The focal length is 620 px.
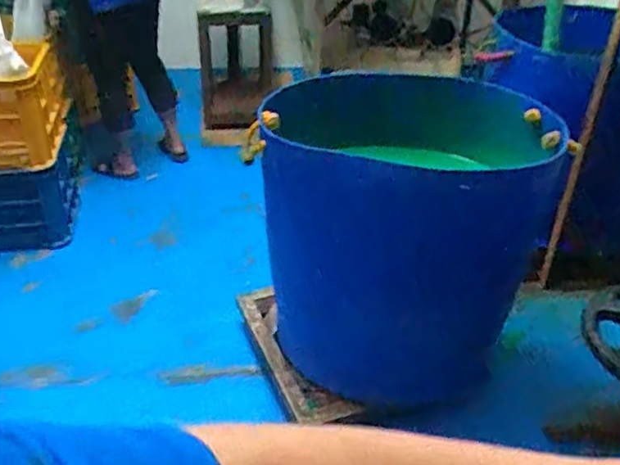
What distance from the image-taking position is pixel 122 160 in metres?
2.363

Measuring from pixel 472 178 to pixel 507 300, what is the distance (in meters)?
0.387

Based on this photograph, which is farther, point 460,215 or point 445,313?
point 445,313

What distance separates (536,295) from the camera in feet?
6.324

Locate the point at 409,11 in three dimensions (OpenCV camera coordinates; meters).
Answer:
(0.433, -0.961, 2.710)

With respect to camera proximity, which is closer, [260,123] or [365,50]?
[260,123]

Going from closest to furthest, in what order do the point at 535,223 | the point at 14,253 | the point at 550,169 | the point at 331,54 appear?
the point at 550,169
the point at 535,223
the point at 14,253
the point at 331,54

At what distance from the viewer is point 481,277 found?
1.357 meters

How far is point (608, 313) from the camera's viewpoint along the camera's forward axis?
5.811 ft

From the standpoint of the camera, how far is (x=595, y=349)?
177.3cm

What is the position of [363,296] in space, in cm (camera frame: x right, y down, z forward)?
(12.6, 15.3, 148.0)

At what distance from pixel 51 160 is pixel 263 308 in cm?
78.0

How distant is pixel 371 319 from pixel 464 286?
0.818 ft

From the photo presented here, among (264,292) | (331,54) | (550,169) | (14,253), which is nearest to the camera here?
(550,169)

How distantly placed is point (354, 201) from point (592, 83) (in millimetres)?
766

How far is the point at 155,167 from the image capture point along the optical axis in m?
2.203

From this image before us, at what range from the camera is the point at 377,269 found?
1420mm

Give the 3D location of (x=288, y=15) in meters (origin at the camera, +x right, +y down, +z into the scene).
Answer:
(-0.084, -0.854, 2.439)

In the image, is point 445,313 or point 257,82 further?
point 257,82

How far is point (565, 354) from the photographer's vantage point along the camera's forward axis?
1.819 meters

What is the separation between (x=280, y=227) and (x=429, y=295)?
1.210 ft

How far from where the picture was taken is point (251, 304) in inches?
67.01

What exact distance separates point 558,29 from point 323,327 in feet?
3.337
